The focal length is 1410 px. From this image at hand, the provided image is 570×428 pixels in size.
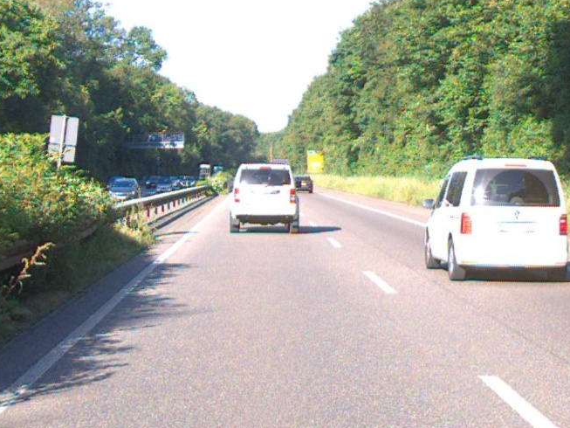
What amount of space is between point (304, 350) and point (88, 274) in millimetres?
8625

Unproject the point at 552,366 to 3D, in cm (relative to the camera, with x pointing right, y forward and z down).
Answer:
(215, 1129, 116)

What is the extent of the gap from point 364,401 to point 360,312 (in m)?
6.02

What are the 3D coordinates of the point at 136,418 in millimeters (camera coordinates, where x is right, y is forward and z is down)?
(-922, 8802, 1209)

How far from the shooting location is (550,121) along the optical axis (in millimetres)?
55734

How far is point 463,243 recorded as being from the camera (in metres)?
20.5

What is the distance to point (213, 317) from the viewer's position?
14868 mm

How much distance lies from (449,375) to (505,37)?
48996mm

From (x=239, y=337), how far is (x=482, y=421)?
4582mm

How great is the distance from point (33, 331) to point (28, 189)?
3.82m

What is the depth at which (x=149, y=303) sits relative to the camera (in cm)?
1632

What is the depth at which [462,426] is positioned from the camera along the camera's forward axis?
8.51 metres

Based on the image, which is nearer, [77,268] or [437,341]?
[437,341]

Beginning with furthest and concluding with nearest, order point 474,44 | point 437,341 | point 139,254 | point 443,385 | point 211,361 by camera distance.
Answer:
point 474,44, point 139,254, point 437,341, point 211,361, point 443,385

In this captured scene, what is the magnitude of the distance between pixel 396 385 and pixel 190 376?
60.4 inches

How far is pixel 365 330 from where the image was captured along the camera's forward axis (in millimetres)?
13836

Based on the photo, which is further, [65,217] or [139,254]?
[139,254]

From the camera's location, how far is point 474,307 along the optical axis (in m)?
16.4

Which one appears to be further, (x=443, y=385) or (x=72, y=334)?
(x=72, y=334)

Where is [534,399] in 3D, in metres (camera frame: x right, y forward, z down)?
(1.70, 9.65, 1.20)

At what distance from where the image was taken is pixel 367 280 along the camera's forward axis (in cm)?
1994

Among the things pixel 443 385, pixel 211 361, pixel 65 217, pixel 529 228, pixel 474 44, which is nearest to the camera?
pixel 443 385

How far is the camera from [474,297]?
17449 millimetres
